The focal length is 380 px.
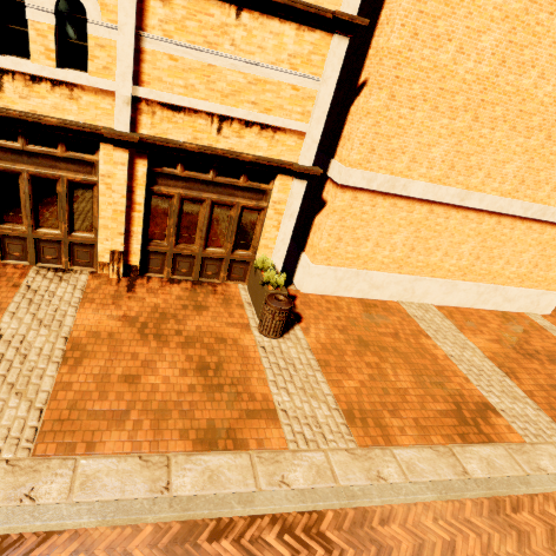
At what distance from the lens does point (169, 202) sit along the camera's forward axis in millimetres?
8818

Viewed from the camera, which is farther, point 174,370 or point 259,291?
point 259,291

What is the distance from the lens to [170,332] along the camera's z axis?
7.71m

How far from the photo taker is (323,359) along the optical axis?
830cm

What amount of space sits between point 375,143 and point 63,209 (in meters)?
7.31

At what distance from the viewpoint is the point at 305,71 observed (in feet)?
26.1

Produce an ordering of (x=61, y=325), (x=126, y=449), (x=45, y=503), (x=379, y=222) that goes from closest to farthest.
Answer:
1. (x=45, y=503)
2. (x=126, y=449)
3. (x=61, y=325)
4. (x=379, y=222)

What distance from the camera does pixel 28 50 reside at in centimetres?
666

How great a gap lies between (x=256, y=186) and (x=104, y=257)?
4.02m

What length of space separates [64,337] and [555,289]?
587 inches

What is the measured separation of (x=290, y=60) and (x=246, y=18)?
1.12m

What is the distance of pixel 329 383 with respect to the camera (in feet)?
25.2

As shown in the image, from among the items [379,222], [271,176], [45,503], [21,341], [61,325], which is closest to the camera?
[45,503]

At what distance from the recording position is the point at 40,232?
826 centimetres

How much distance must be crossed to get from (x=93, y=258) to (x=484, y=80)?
997cm

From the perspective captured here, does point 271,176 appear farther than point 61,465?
Yes

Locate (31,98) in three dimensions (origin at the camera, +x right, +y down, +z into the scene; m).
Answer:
(-4.67, -3.38, 6.87)

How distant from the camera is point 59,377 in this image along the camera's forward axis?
234 inches

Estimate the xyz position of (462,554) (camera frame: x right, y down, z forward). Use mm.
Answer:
(2591, 3932, 5434)

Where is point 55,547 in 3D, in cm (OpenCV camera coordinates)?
(-259, 313, 404)

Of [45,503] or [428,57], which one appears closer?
[45,503]

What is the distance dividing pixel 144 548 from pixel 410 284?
9.66 meters

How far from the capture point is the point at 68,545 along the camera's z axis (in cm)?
409
